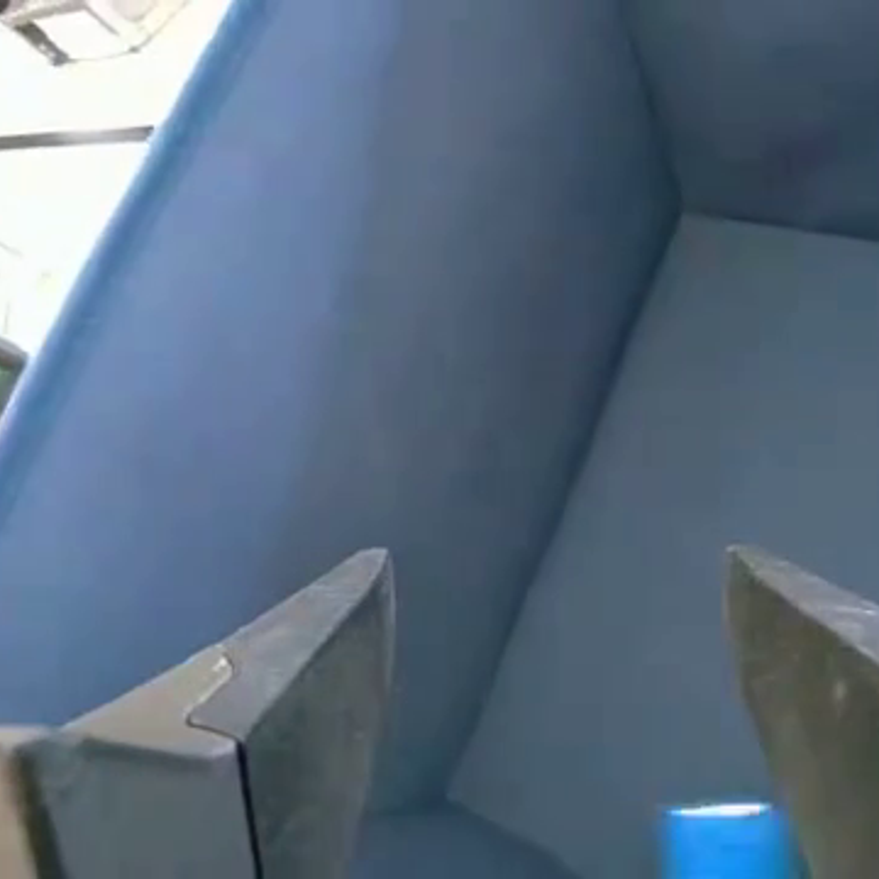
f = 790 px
<question>In the end effector's frame, what is the left/right and up/down move toward the blue cube at (719, 838) (centimeters)? A rough figure will do. Return JSON. Positive means right and up.</question>
<answer>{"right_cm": 8, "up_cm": -19}</answer>
<question>if the hand moves 5.8 centimetres straight ahead, does it still fall short of the blue cube at (719, 838)
Return JSON.</question>
<answer>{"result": true}</answer>
